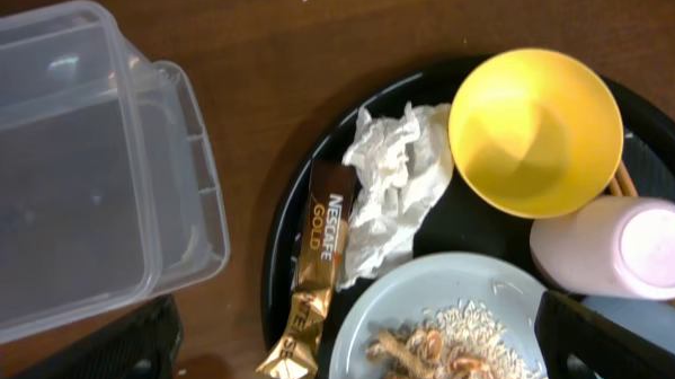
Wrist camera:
Question: To aim at the gold wrapper near (x=289, y=364), where should the TCP go, across and up or down?
[A] right: 5.0 cm, then down: 15.2 cm [B] right: 5.0 cm, then up: 15.2 cm [C] left: 5.0 cm, then up: 15.2 cm [D] left: 5.0 cm, then down: 15.2 cm
Answer: [D]

Question: Current distance from fingertips to the yellow bowl near (x=536, y=128)?
[A] 81.8 cm [B] 37.8 cm [C] 55.6 cm [D] 25.7 cm
Answer: [D]

Question: how much to nudge the hand left or right for the chopstick near (x=622, y=187)
[A] right: 20.6 cm [B] left: 20.6 cm
Answer: [A]

Question: How far is the gold wrapper near (x=289, y=364) beyond where the jaws currently end, along the gripper axis?
[A] 7.0 cm [B] 4.8 cm [C] 14.7 cm [D] 10.1 cm
Answer: [D]

